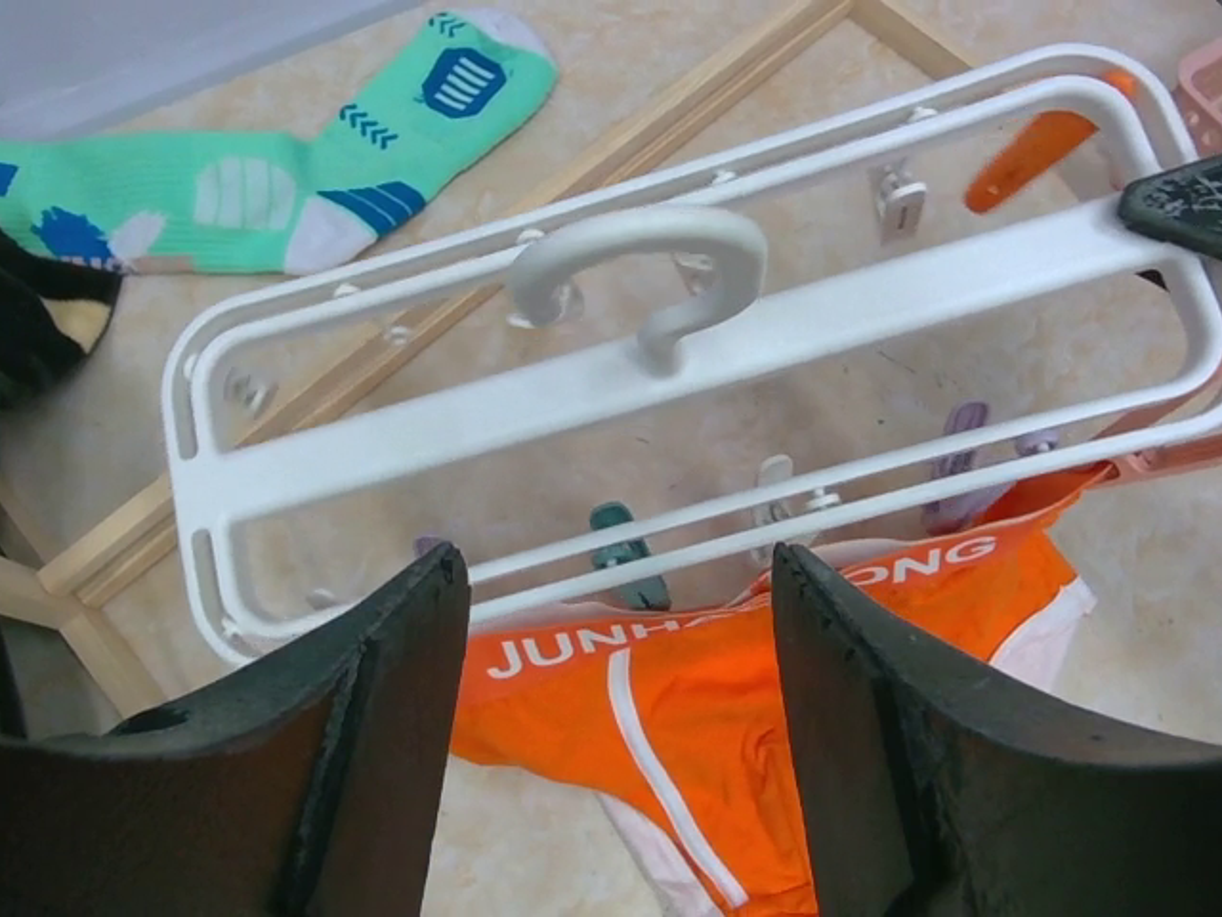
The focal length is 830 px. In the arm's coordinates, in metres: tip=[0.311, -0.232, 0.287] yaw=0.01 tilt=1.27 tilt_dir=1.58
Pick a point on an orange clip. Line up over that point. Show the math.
Orange clip: at (1058, 132)
Going straight down, the gripper lands at: (615, 704)
Offset right in the picture ≈ 0.150 m
Offset up in the picture ≈ 0.172 m
Picture right, in the arm's axes = (cos(yaw), sin(yaw)) = (cos(0.01), sin(0.01)) = (1.000, 0.010)
Picture up, in the arm's axes = (-sin(yaw), cos(yaw)) = (-0.010, 1.000)
Move = offset right × picture right + offset up × picture up = 0.150 × (1.000, 0.010) + 0.172 × (-0.010, 1.000) = (0.148, 0.173) m
Goal = tip + move = (0.311, -0.232) + (0.148, 0.173) = (0.459, -0.059) m
Length of the move = √(0.148² + 0.173²) = 0.228 m
Lined up to begin with (within 0.02 m)? 0.228 ≥ 0.02, so no
